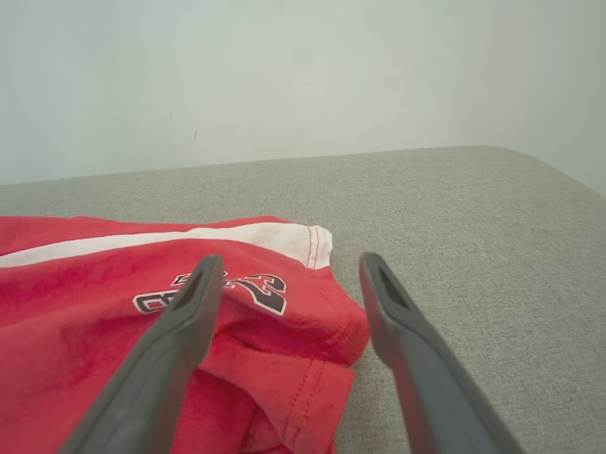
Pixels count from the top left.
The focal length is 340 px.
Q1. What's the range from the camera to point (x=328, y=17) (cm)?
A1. roughly 53.6cm

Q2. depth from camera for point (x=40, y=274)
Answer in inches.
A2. roughly 7.3in

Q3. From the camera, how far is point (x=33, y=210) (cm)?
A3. roughly 34.7cm

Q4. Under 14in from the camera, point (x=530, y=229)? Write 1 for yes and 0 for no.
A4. 1

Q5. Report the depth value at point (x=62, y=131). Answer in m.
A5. roughly 0.590m

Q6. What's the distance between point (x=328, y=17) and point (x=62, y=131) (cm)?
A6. roughly 47.6cm

